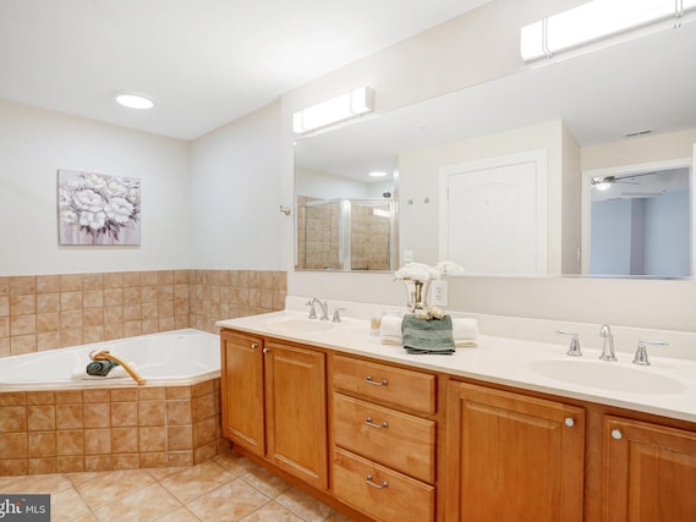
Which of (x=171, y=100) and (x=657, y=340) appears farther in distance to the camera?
(x=171, y=100)

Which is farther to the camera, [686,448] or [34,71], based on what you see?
[34,71]

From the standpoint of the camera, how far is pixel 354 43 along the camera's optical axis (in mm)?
2011

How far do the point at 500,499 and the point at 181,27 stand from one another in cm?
244

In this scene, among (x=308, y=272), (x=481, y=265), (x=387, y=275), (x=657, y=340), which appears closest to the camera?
(x=657, y=340)

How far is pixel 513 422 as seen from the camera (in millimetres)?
1142

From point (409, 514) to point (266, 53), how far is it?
2.34m

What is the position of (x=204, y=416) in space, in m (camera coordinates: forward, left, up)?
(2.28, 0.87, -0.95)

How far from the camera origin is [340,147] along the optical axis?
7.56 ft

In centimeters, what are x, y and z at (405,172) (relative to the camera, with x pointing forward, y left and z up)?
(200, -31, 48)

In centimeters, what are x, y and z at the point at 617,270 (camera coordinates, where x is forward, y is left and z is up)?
(143, -106, -4)

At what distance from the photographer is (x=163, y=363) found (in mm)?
3261

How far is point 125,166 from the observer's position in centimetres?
326

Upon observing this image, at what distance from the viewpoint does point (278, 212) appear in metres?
2.81

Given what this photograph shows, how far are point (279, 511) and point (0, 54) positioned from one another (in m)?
2.86

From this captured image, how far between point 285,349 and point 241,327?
14.4 inches

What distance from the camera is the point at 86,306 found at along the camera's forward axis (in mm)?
3035

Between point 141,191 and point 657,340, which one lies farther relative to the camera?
point 141,191

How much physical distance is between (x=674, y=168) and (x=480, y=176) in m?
0.70

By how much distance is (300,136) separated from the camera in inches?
99.0

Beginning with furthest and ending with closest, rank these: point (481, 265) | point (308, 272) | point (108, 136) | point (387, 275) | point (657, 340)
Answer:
point (108, 136) → point (308, 272) → point (387, 275) → point (481, 265) → point (657, 340)

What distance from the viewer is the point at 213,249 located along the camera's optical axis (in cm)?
341

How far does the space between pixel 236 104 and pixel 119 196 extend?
1.34m
